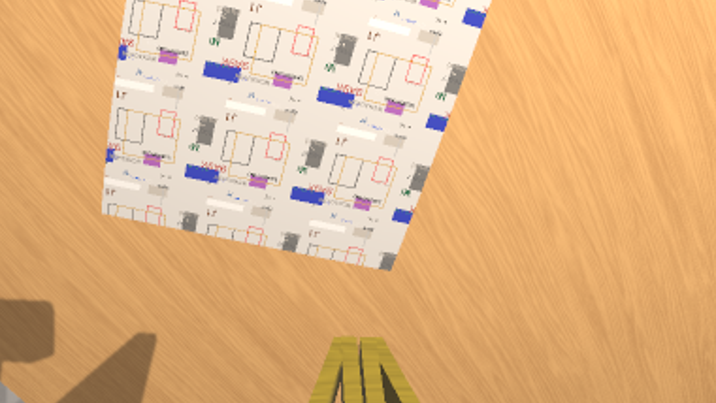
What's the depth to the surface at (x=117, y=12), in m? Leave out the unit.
0.341

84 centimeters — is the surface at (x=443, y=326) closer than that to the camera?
Yes.

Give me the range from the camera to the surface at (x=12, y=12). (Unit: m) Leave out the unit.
0.332

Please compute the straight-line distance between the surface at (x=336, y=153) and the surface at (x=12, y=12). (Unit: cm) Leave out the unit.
22.7

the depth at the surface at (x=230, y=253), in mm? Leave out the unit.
431

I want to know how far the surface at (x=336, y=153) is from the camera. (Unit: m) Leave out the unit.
0.400

